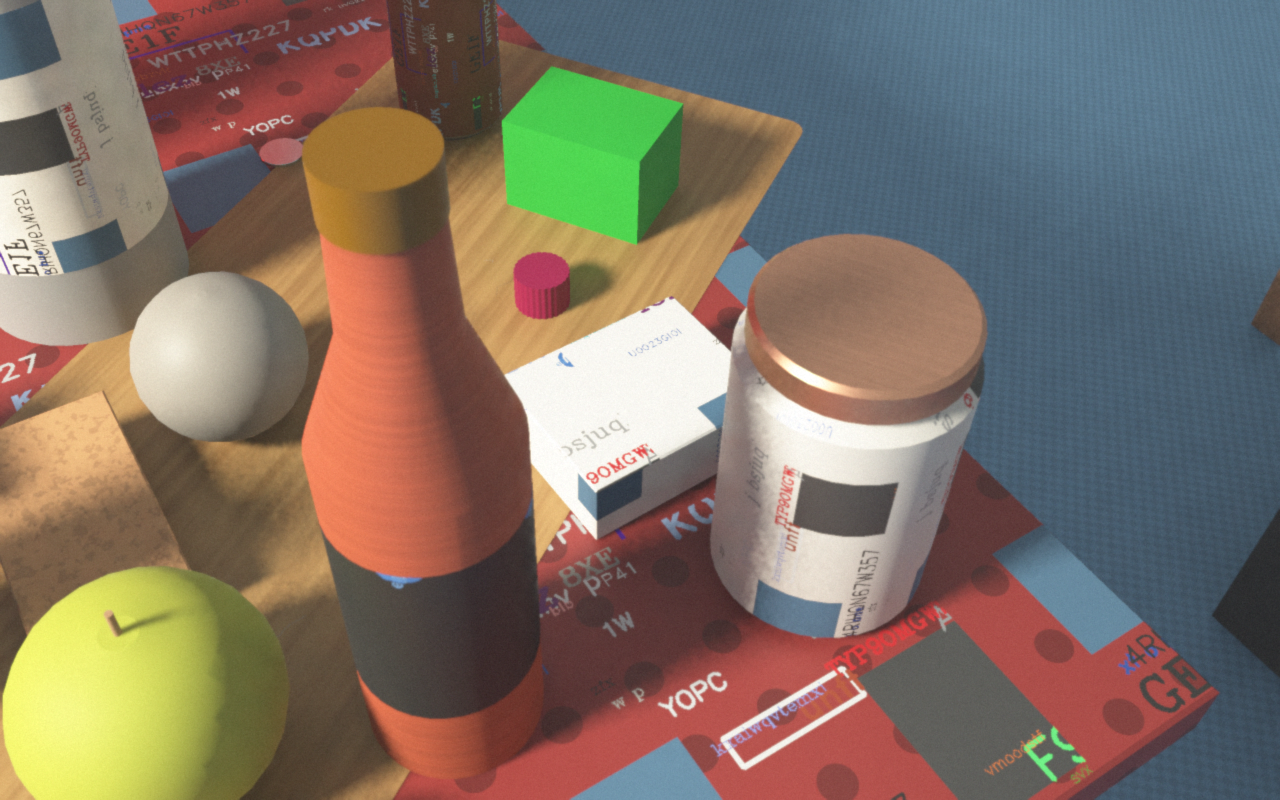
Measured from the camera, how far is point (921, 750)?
43.7 cm

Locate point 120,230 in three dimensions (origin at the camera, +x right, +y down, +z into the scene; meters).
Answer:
(-0.213, -0.070, 0.530)

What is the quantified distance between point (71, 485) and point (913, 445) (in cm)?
30.5

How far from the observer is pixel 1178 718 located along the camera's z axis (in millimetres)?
450

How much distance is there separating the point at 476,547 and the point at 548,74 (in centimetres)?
34.1

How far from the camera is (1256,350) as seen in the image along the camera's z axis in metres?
1.641

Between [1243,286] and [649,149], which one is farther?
[1243,286]

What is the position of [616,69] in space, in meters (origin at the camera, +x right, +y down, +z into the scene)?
(-0.037, -0.520, 2.032)

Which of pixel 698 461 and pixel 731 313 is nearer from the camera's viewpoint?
pixel 698 461

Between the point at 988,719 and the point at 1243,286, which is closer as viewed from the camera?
the point at 988,719

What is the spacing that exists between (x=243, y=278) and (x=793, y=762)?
0.895 ft

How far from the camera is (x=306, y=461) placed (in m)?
0.334

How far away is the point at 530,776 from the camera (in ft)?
1.401

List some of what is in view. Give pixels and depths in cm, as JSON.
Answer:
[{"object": "block", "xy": [592, 154], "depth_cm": 58.3}, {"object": "ball", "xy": [218, 357], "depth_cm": 47.4}]

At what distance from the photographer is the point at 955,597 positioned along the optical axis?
0.480 meters

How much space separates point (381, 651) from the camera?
0.373 m

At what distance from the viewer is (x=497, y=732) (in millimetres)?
413

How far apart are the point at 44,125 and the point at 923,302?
0.328 m
